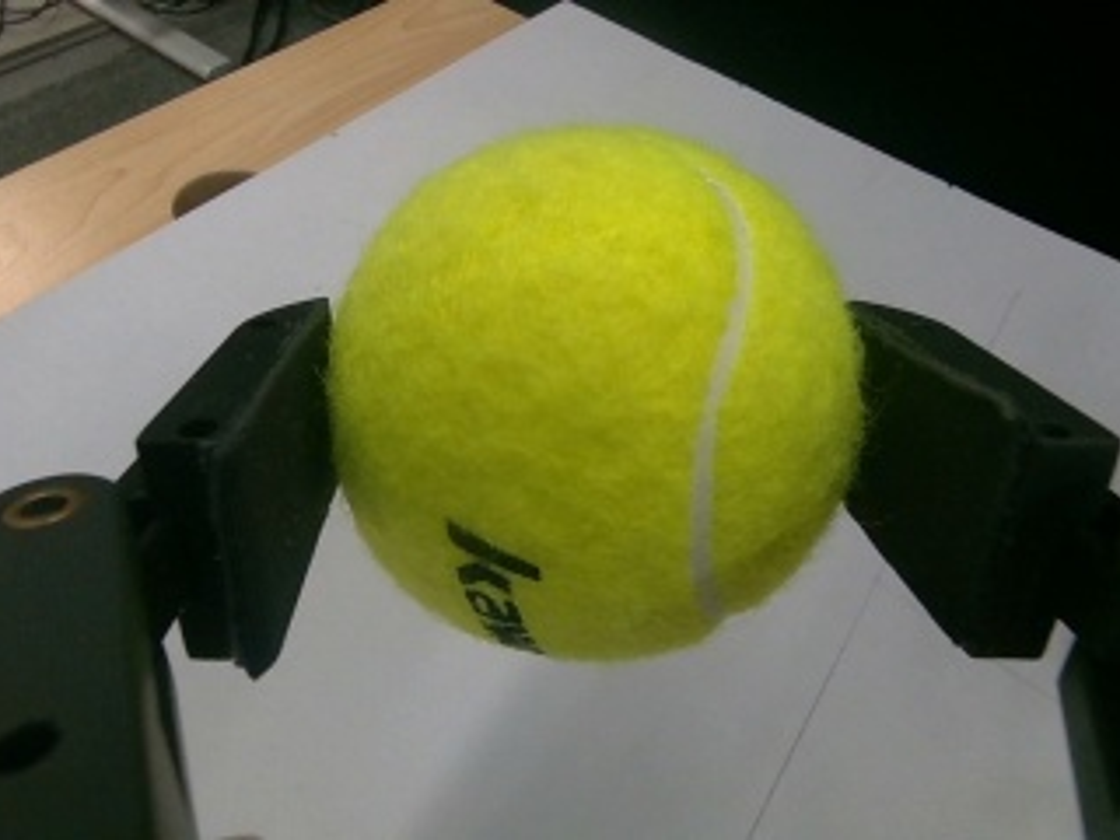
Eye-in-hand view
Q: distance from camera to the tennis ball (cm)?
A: About 7.8 centimetres.
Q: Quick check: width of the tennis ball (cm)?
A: I'd put it at 6.5 centimetres.
